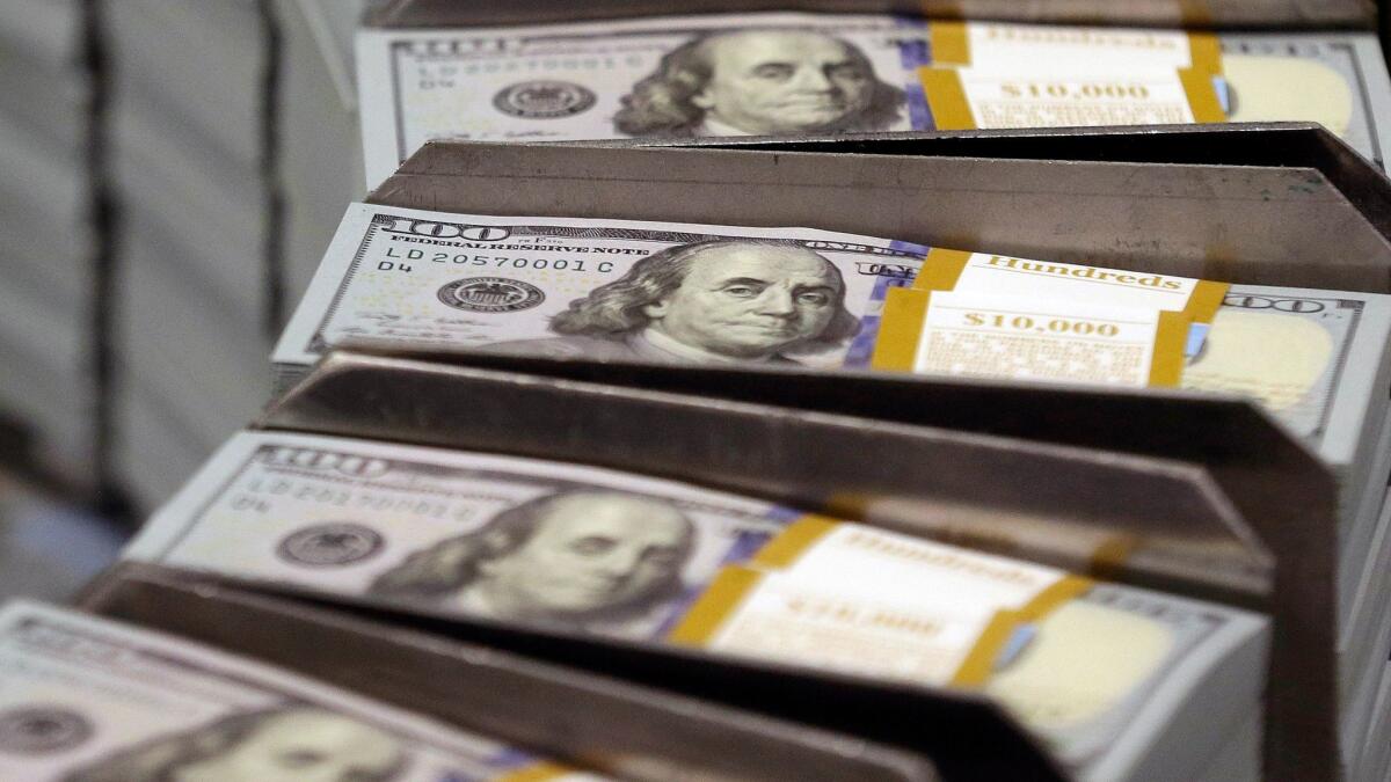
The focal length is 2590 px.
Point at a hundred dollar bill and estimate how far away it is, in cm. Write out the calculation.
Position in the image: (718, 583)
Endpoints: (183, 491), (1252, 684)
Span in pixels = √((1252 − 183)² + (684 − 491)²) = 1086 px
Actual span ≈ 15.2 cm
Depth = focal length × actual span / span in pixels = 2590 × 15.2 / 1086 = 36.3 cm
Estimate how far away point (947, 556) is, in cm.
36.6
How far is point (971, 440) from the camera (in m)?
0.355
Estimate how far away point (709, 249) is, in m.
0.440
